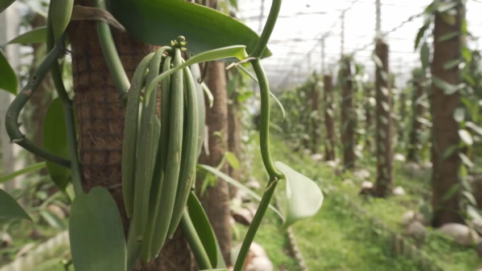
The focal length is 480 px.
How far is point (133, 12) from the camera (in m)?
0.483
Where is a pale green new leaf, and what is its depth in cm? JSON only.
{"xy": [236, 184], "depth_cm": 57.0}
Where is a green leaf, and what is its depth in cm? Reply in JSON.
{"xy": [199, 59], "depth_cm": 37.5}
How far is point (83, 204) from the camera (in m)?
0.442
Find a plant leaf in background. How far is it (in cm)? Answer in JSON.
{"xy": [57, 142], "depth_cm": 57.5}
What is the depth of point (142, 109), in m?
0.390
